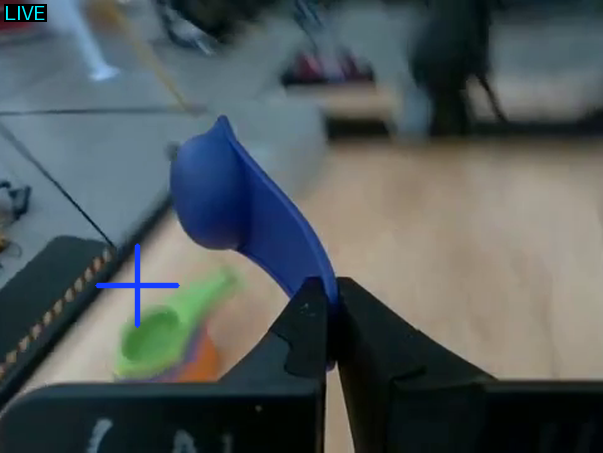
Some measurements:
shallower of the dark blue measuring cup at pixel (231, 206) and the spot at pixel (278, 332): spot at pixel (278, 332)
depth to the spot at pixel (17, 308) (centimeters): 179.6
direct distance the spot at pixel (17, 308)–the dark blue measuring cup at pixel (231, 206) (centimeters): 213.1
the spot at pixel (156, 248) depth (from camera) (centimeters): 55.4
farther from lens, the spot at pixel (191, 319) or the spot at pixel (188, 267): spot at pixel (188, 267)
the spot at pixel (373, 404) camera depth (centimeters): 6.9
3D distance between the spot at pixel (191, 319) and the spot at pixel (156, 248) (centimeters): 23.2
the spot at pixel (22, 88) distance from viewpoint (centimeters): 466.2
